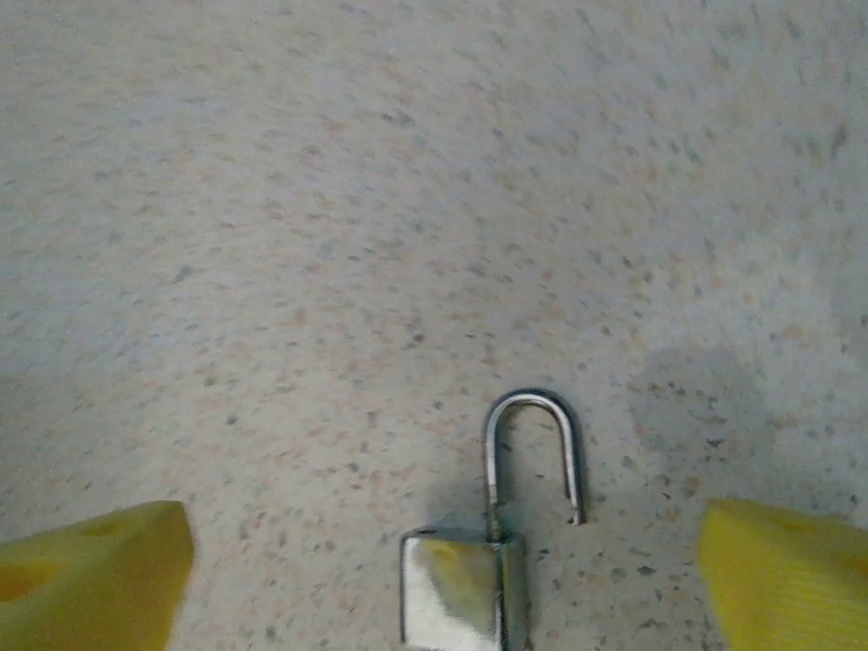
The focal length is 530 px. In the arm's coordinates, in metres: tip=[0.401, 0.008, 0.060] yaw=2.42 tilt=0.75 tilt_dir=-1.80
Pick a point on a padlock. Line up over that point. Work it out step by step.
Padlock: at (461, 594)
Spot straight below the gripper: (519, 497)
Error right in the picture ≈ -0.011 m
Error up in the picture ≈ -0.021 m
Picture right, in the arm's axes = (cos(yaw), sin(yaw)) = (cos(2.42), sin(2.42)) = (-0.751, 0.661)
Picture up, in the arm's axes = (-sin(yaw), cos(yaw)) = (-0.661, -0.751)
Move = error right × picture right + error up × picture up = -0.011 × (-0.751, 0.661) + (-0.021) × (-0.661, -0.751) = (0.022, 0.009) m
Goal = tip + move = (0.401, 0.008) + (0.022, 0.009) = (0.423, 0.017) m
Length of the move = √(0.022² + 0.009²) = 0.024 m
Already lined up (within 0.02 m)? 0.024 ≥ 0.02, so no
